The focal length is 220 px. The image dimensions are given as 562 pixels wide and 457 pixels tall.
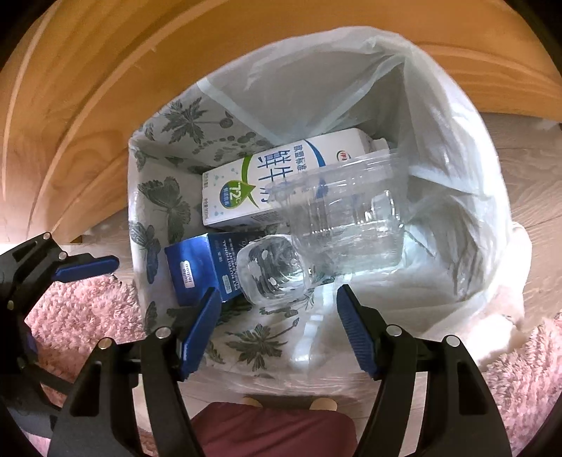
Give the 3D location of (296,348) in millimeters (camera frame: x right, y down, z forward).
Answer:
(11, 78, 131)

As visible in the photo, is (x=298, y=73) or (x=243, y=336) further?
(x=243, y=336)

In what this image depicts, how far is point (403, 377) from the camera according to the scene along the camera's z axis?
49 mm

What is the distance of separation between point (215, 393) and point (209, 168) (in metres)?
0.459

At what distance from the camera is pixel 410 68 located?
8.5 centimetres

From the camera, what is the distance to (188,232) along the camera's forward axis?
0.235m

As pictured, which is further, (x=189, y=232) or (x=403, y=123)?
(x=189, y=232)

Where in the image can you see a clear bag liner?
[457, 211]

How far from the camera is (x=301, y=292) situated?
8.03 inches

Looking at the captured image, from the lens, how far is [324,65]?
4.62 inches

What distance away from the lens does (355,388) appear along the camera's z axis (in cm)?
27.0

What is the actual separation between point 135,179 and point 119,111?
0.067 meters

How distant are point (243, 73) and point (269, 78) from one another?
0.020 m

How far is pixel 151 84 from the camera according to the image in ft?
0.363

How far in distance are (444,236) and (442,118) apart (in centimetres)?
9.0

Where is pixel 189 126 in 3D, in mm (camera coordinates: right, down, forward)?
(-80, -95, 166)

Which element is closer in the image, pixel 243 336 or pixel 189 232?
pixel 243 336

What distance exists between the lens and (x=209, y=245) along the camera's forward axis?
0.184m
